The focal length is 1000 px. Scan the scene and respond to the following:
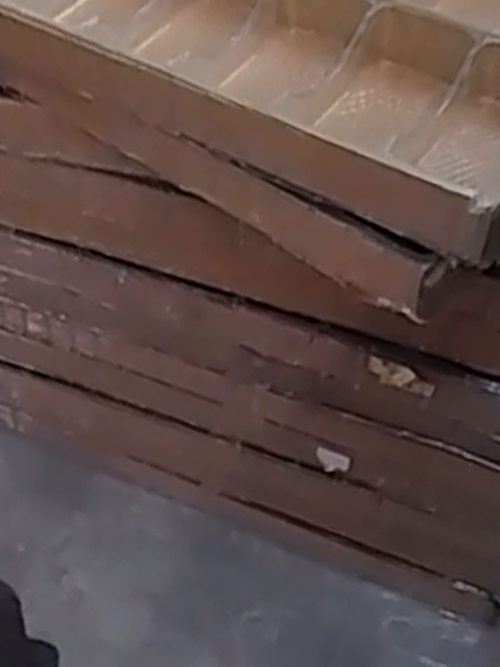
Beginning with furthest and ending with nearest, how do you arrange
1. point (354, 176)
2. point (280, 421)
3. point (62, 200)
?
point (280, 421)
point (62, 200)
point (354, 176)

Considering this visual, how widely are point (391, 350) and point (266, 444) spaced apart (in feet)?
0.718

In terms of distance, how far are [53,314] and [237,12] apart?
377 millimetres

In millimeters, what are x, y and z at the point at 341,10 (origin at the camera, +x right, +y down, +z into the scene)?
(64, -229, 726)

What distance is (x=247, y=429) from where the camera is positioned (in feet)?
3.304

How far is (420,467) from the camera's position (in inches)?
36.83

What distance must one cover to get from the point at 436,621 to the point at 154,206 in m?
0.549

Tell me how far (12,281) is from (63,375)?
0.131 m

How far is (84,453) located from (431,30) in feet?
2.158

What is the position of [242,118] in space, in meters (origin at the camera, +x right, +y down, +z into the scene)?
(-0.005, -0.137, 0.645)

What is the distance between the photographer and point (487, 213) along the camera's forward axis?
1.918 feet

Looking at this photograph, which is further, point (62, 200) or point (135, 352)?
point (135, 352)

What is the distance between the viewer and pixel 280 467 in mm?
1030

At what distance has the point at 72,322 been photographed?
1.007 m

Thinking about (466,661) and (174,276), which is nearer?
(174,276)

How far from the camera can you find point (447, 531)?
986mm

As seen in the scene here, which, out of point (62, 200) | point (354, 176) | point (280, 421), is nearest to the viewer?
point (354, 176)

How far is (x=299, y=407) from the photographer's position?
0.953 metres

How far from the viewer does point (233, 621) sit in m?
1.055

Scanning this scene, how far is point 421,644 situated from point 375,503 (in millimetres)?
174

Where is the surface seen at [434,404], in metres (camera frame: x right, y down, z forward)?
(0.156, 0.061, 0.859)

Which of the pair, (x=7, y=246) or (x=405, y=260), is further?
(x=7, y=246)

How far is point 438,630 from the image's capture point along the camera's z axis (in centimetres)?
106.4
